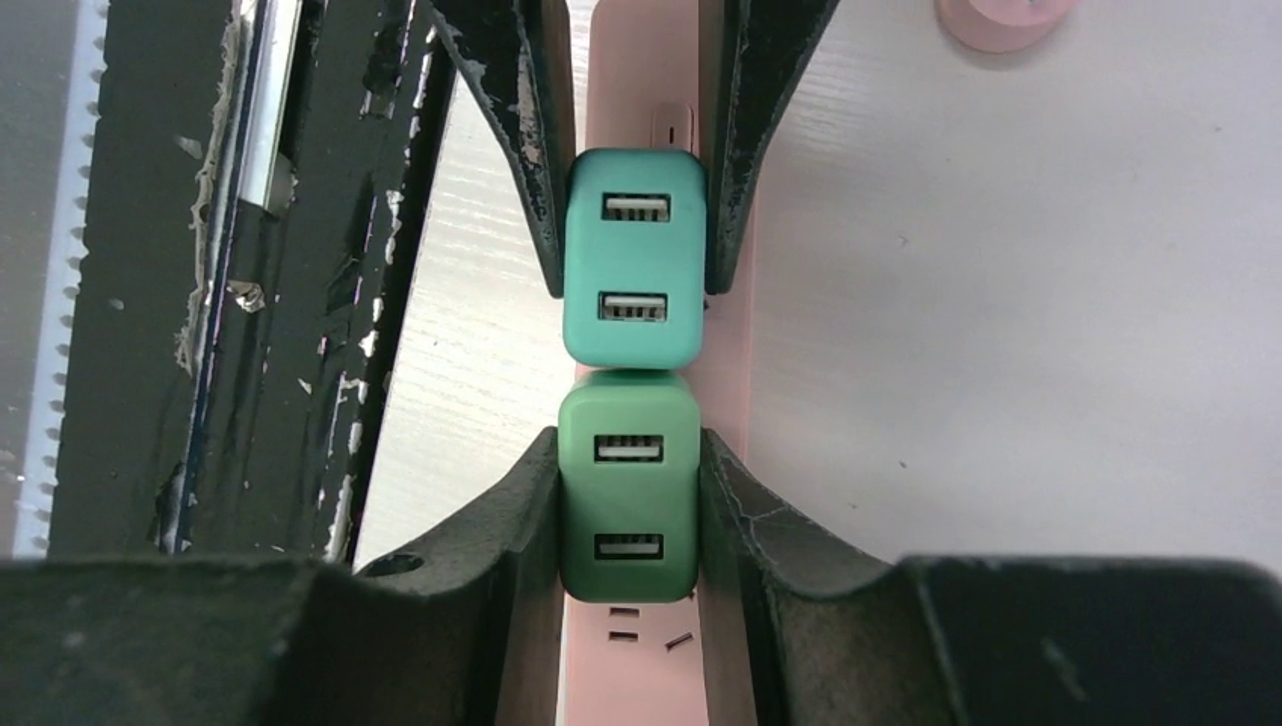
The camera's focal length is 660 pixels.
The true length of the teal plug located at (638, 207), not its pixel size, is 3.9 cm.
